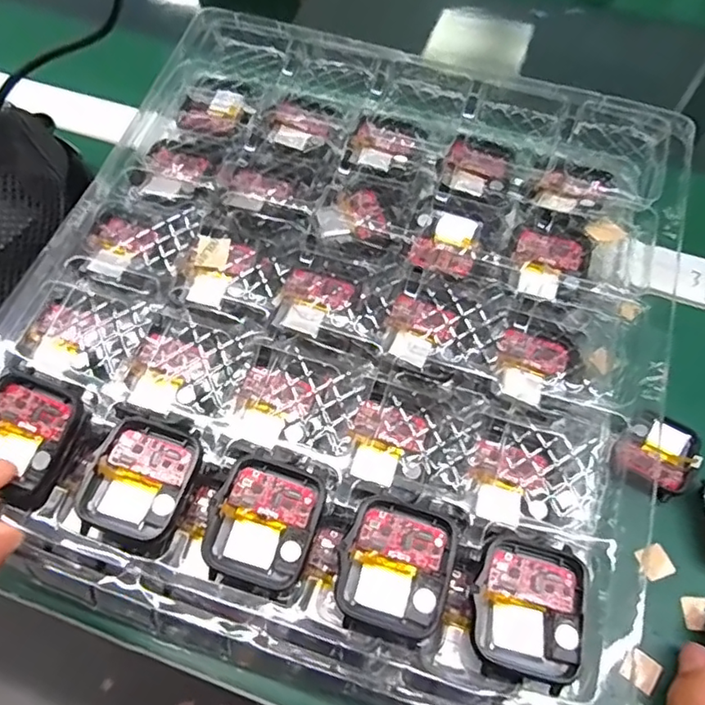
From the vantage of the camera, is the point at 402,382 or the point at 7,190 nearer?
the point at 402,382

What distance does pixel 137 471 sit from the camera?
0.215m

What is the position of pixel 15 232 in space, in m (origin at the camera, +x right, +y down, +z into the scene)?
(-0.187, -0.066, 0.316)

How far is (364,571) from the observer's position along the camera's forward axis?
0.655ft

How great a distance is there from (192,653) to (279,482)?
0.114 metres

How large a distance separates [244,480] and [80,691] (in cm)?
88.5

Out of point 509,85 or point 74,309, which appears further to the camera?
point 509,85

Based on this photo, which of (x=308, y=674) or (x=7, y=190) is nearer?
(x=308, y=674)

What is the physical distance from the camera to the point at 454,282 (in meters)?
0.265

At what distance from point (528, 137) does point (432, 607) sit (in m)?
0.244

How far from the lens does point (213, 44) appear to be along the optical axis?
328 mm

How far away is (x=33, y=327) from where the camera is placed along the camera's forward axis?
254 mm

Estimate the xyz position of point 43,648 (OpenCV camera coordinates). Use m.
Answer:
(-0.491, 0.472, 0.871)

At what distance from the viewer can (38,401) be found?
0.221m

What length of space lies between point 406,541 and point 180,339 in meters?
0.127

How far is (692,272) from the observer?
0.392m

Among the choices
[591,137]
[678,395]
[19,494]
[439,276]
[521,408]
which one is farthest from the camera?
[678,395]

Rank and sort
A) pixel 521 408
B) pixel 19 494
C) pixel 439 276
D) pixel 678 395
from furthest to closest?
1. pixel 678 395
2. pixel 439 276
3. pixel 521 408
4. pixel 19 494

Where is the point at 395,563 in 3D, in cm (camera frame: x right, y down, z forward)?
(1.5, 7.5, 20.1)

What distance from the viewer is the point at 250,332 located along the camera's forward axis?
0.814 ft

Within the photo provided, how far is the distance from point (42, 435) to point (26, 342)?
54mm

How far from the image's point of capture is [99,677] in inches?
33.89

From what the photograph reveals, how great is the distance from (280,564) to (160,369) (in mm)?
98
